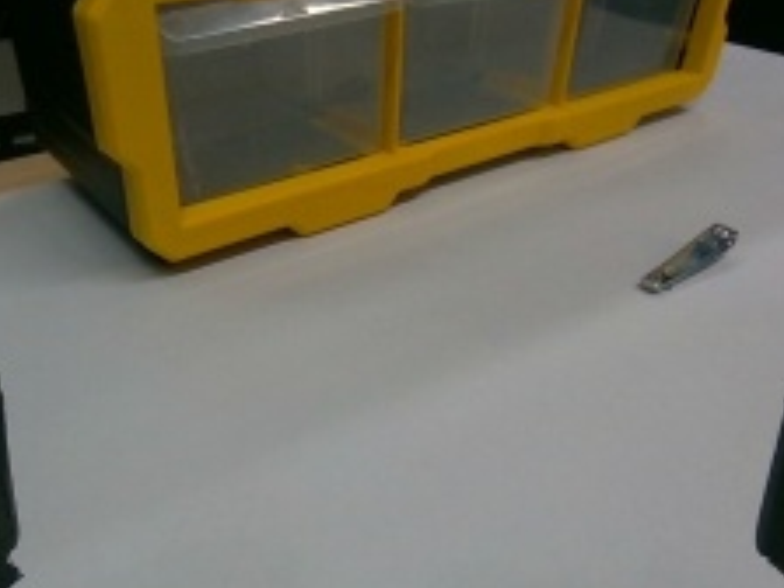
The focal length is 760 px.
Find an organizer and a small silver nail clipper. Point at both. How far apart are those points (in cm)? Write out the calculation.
Organizer: pixel (267, 85), depth ≈ 32.2 cm
Small silver nail clipper: pixel (715, 243), depth ≈ 32.8 cm
Gap in the image plane ≈ 20.5 cm
Depth gap = 32.8 − 32.2 = 0.6 cm
Straight-line distance = √(gap in the image plane² + depth gap²) = √(20.5² + 0.6²) = 20.5 cm
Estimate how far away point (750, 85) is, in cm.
53.5
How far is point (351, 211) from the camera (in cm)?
36.5
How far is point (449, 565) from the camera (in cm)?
20.6
